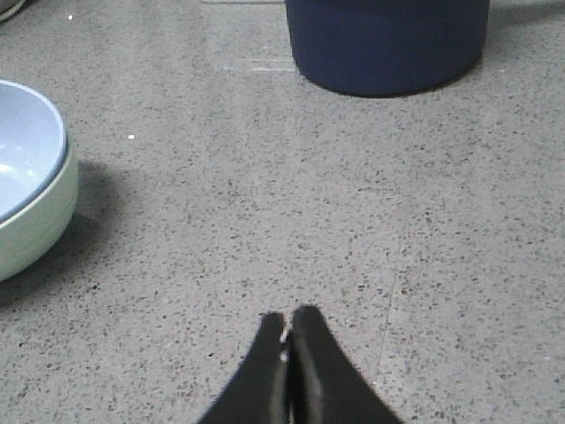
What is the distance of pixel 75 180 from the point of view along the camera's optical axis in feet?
1.094

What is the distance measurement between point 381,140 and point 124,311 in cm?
20.1

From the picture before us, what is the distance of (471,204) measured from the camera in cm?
33.0

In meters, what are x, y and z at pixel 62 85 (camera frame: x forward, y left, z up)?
(0.509, 0.197, 0.114)

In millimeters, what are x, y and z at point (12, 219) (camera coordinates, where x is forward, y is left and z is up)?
(289, 137, -4)

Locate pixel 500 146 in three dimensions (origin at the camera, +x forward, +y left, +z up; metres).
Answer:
(0.366, -0.141, 0.043)

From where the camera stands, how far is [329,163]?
37.6 cm

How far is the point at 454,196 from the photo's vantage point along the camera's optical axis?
13.26 inches

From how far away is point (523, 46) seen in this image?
451 mm

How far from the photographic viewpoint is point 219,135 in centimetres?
41.8

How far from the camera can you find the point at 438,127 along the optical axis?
0.389 metres

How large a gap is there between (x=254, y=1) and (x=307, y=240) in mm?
350

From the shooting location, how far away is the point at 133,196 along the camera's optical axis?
1.239ft

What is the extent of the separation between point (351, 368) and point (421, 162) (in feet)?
0.958

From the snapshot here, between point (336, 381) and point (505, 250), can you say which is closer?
point (336, 381)

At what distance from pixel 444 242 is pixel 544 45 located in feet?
0.773

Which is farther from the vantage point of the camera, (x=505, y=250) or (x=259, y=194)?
(x=259, y=194)

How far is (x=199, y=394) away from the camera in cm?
26.4

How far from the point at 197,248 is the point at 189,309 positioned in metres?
0.045

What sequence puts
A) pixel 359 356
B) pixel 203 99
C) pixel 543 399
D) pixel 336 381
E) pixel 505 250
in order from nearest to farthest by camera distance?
1. pixel 336 381
2. pixel 543 399
3. pixel 359 356
4. pixel 505 250
5. pixel 203 99

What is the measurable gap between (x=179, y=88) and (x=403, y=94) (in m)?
0.187

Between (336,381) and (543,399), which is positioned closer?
(336,381)

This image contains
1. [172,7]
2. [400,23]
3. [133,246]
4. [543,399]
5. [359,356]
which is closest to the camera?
[543,399]
